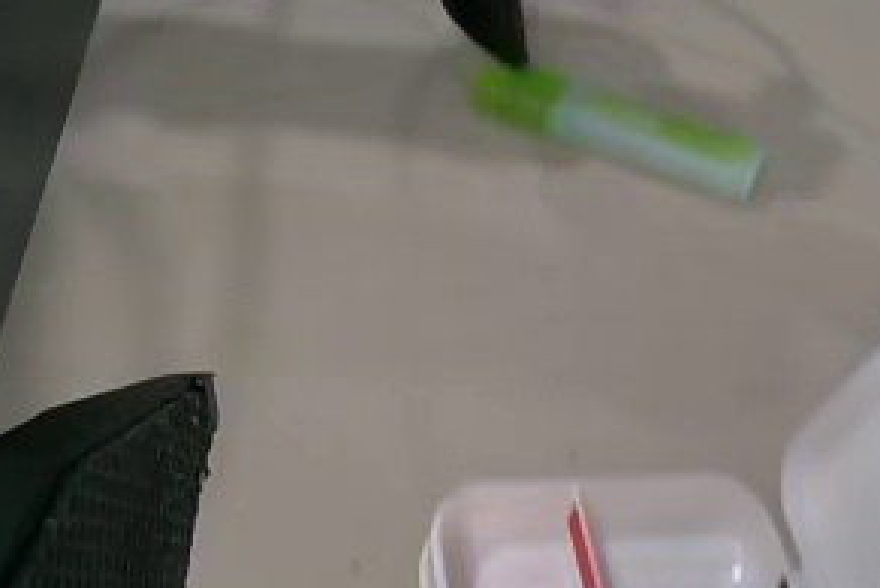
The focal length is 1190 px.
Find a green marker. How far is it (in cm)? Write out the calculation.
Location: (534, 101)
Opposite edges: (478, 80), (758, 175)
Span in the image = sqrt((758 - 478)**2 + (175 - 80)**2) = 296 px
Real span ~ 10.5 cm
Distance from the camera = focal length * real span / span in the image = 1190 * 10.5 / 296 = 42.2 cm
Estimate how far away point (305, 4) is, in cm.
46.9
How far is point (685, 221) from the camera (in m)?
0.403
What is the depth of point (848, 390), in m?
0.281
